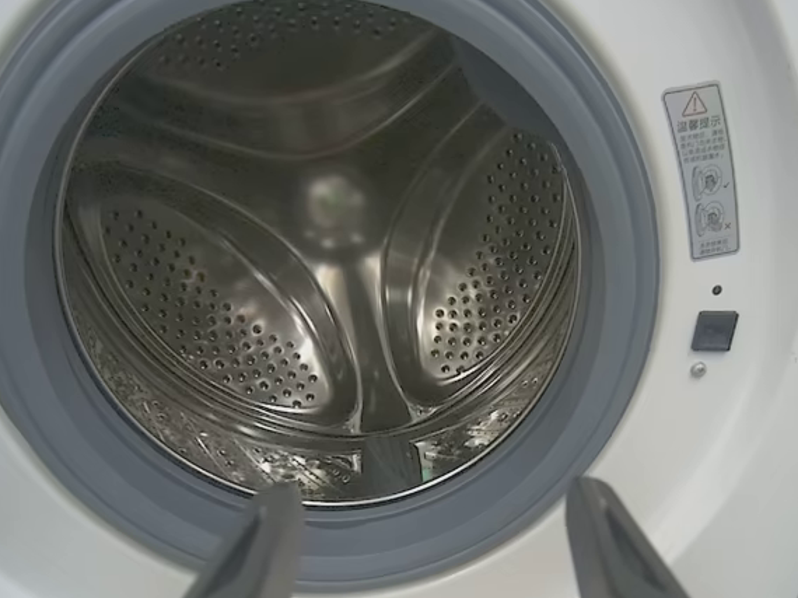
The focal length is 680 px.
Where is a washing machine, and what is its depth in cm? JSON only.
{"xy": [797, 10], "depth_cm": 26.8}
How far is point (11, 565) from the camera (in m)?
0.356
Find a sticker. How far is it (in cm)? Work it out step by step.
Pixel: (700, 172)
Edges: (690, 86), (721, 257)
Span in the image = sqrt((721 - 690)**2 + (257 - 86)**2) = 174 px
True span ~ 8.1 cm
Depth = focal length * true span / span in the image = 680 * 8.1 / 174 = 31.7 cm
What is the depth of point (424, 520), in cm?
39.4
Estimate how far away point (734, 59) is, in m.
0.285
